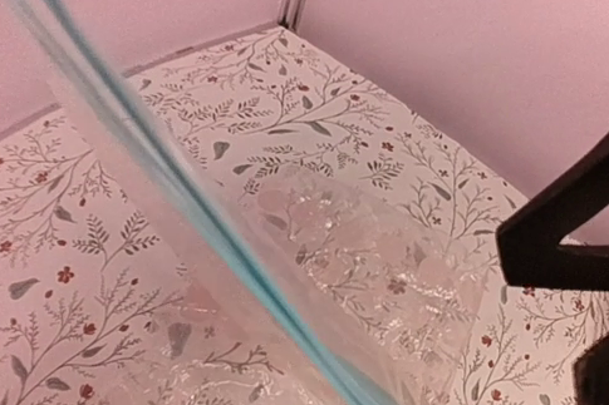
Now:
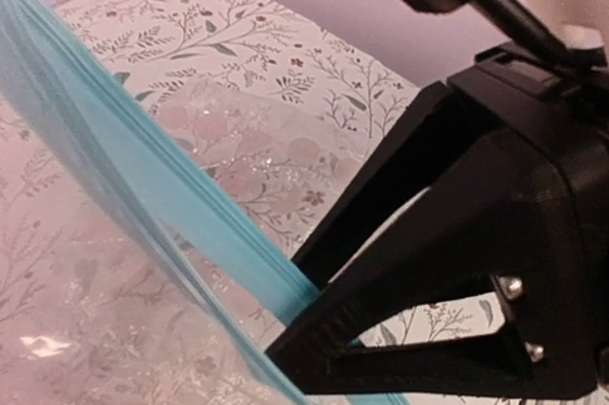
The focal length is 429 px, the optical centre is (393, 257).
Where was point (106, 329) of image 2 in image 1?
[193, 389]
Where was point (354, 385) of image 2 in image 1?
moved
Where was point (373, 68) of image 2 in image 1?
[459, 155]
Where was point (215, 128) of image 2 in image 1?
[308, 209]
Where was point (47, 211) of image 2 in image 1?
[145, 270]
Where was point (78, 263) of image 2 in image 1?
[172, 325]
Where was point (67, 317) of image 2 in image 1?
[157, 373]
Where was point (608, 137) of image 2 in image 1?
moved
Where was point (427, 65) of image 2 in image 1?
[511, 155]
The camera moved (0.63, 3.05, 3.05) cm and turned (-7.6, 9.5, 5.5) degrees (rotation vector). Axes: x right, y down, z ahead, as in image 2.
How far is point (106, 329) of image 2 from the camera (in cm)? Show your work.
In image 1: (193, 389)
Lens distortion: too large to triangulate
Depth by eye ≈ 25.1 cm
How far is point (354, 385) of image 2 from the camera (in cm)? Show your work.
In image 1: it moved, so can't triangulate
Depth by eye ≈ 10.3 cm
